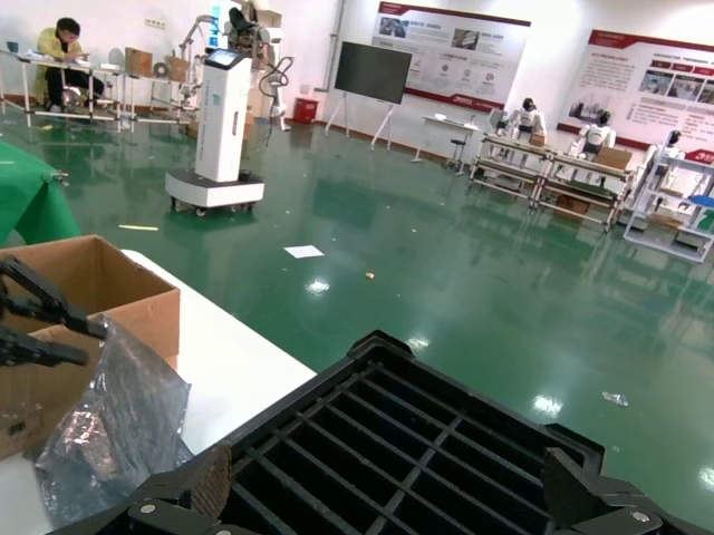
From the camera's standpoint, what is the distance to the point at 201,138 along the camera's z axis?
10.943ft

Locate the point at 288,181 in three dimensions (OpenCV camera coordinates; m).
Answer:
(-0.786, -0.989, 4.847)

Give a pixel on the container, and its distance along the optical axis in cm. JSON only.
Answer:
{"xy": [402, 447], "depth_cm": 53.5}

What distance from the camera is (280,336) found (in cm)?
218.4

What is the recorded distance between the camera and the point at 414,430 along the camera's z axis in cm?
56.3

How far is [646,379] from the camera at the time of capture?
2533 mm

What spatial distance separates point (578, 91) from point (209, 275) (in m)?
5.997

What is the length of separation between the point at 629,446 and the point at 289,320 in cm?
172.3

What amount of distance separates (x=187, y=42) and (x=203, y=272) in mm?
5023

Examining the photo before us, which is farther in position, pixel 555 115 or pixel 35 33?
pixel 555 115

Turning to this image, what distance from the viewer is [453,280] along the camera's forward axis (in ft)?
10.781

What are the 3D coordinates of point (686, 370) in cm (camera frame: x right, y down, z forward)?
(208.1, 63.9, 274.7)

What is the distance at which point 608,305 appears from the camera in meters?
3.465

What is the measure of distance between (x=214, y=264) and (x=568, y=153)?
5.186 m

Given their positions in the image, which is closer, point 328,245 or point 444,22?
point 328,245

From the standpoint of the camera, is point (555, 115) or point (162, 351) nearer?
point (162, 351)

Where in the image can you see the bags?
(113,436)

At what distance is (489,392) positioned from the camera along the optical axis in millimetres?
2091

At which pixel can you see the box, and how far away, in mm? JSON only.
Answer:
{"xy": [102, 280], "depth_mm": 773}

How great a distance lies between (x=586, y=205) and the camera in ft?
19.550
